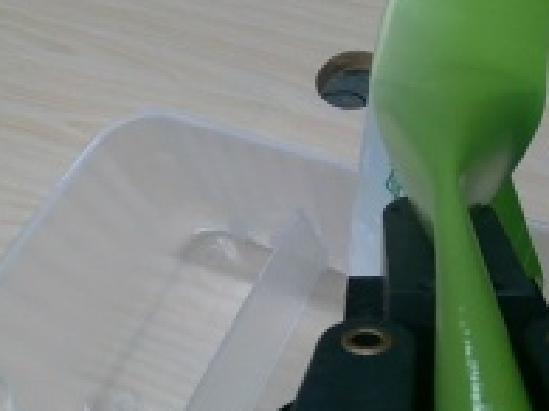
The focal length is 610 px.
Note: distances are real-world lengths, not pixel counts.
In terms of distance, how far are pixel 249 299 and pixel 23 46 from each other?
1.038 feet

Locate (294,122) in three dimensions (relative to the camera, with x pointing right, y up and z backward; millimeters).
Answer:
(14, 52, -386)

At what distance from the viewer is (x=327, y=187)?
0.266 meters

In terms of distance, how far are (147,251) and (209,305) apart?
0.141ft

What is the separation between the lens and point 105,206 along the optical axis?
301 mm

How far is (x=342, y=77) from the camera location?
0.410 m

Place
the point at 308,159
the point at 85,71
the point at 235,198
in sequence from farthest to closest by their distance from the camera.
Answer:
1. the point at 85,71
2. the point at 235,198
3. the point at 308,159

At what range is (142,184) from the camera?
31.3cm

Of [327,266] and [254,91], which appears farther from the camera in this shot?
[254,91]

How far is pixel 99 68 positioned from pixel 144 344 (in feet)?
0.687

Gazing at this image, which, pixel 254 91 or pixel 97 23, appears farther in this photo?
pixel 97 23

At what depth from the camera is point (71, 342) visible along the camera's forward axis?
1.000 ft

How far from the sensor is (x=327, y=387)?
0.211ft

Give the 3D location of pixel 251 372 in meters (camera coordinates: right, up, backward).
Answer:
(-0.009, -0.076, -0.282)

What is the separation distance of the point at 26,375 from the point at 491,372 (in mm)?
261

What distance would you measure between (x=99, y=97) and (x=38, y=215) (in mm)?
180

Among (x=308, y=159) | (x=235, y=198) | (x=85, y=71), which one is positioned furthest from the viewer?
(x=85, y=71)

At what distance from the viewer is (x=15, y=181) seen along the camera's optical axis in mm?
411

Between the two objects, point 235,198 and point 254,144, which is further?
point 235,198

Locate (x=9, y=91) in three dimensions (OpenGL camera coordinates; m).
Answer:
(-0.178, 0.079, -0.456)

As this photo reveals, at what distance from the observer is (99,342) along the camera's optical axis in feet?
1.063

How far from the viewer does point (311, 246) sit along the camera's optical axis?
0.988 feet

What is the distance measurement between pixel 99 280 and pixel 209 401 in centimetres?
9.3
